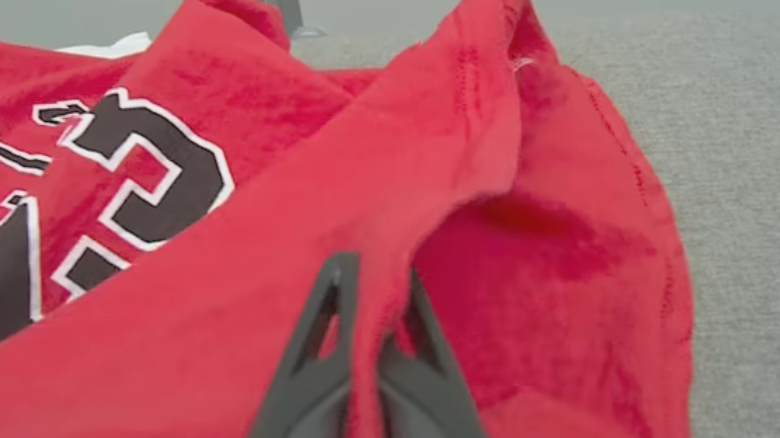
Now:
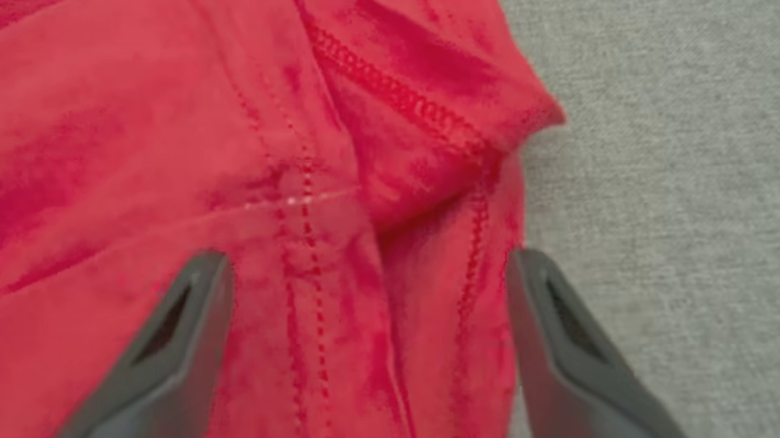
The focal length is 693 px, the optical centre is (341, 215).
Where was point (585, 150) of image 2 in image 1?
[727, 238]
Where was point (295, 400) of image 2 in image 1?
[558, 364]
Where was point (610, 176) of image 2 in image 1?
[746, 255]
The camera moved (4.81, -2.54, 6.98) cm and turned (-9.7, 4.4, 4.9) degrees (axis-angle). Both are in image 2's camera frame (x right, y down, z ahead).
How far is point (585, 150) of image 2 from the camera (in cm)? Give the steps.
Match in image 1: (727, 238)
Lens distortion: small
With the camera's turn undone = (727, 238) rotated by (9.7, -4.4, -4.9) degrees = (660, 91)
Shift in x = 660 − 585 = 75 px
Pixels from centre = 660 − 341 = 319 px
Depth = (focal length × move right − pixels from centre × move ahead) ÷ shift = (693 × 4.81 − 319 × 6.98) ÷ 75 = (3333.33 − 2226.62) ÷ 75 = 1106.71 ÷ 75 = 14.8 cm
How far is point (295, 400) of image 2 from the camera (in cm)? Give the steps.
Match in image 1: (558, 364)
Lens distortion: small
With the camera's turn undone = (558, 364) rotated by (9.7, -4.4, -4.9) degrees = (504, 227)
Shift in x = 504 − 295 = 209 px
Pixels from centre = 504 − 341 = 163 px
Depth = (focal length × move right − pixels from centre × move ahead) ÷ shift = (693 × 4.81 − 163 × 6.98) ÷ 209 = (3333.33 − 1137.74) ÷ 209 = 2195.59 ÷ 209 = 10.5 cm
